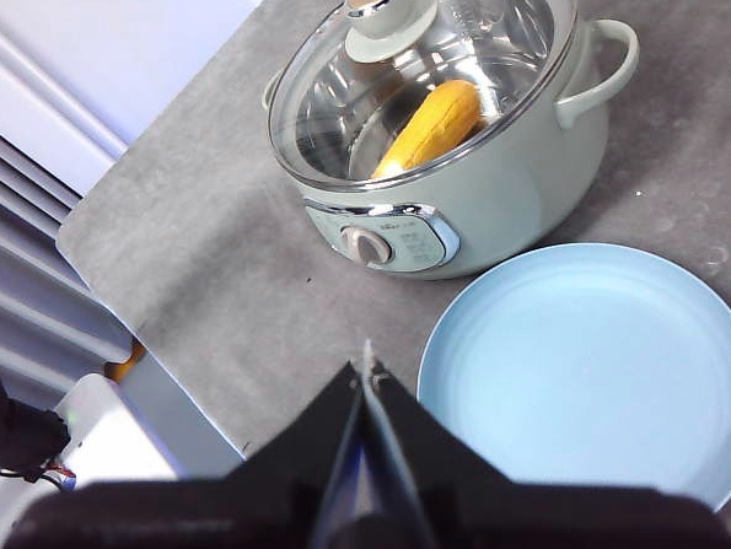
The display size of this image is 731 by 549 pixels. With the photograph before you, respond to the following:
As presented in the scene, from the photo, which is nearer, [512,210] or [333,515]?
[333,515]

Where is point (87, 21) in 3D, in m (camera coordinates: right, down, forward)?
(-0.638, -0.583, 1.269)

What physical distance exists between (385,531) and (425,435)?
0.055 ft

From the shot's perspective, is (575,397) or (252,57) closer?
(575,397)

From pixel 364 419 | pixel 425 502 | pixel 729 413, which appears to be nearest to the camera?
pixel 425 502

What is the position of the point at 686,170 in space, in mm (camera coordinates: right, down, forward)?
(239, -78, 413)

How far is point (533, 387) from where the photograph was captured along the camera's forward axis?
0.373 metres

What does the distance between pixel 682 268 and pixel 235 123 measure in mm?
571

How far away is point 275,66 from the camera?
0.777m

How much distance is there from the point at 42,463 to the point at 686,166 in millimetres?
611

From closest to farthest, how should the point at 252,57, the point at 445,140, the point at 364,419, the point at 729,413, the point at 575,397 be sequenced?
the point at 364,419, the point at 729,413, the point at 575,397, the point at 445,140, the point at 252,57

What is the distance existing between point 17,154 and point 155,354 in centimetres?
102.4

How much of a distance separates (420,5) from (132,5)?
1161mm

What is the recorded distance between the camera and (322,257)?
537 millimetres

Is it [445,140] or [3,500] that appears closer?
[445,140]

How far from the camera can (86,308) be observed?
1564 millimetres

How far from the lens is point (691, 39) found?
475 millimetres

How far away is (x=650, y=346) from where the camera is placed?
353mm

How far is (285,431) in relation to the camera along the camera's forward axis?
9.3 cm

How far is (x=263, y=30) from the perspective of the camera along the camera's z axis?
858 millimetres

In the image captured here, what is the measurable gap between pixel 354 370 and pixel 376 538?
4.4 cm

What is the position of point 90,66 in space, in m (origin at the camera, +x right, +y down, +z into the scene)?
(-0.656, -0.496, 1.320)

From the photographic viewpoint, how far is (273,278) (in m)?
0.552
